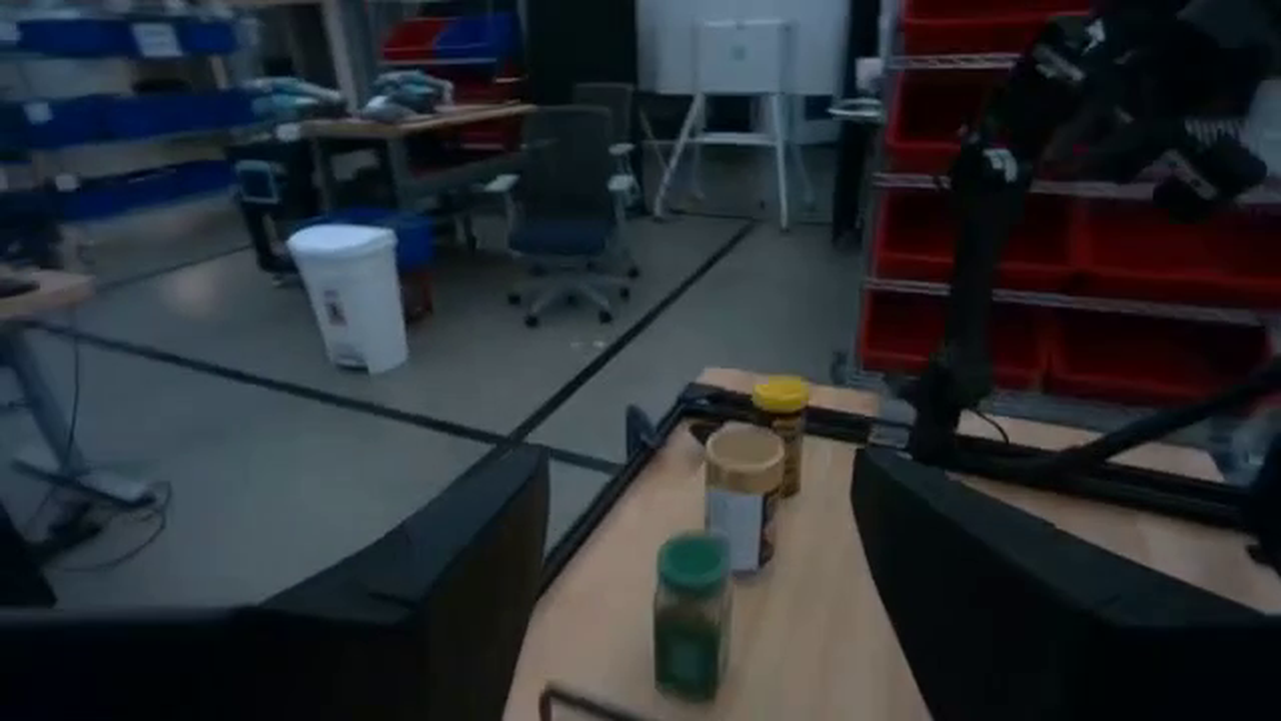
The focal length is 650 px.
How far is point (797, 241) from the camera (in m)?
4.39
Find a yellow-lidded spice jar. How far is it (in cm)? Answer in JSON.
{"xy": [781, 393], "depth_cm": 57.5}
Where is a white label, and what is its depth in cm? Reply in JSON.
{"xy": [735, 509], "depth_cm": 48.0}
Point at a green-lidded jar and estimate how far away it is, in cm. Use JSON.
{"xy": [691, 597], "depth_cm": 38.1}
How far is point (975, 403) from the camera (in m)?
0.84
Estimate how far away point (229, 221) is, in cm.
501.2
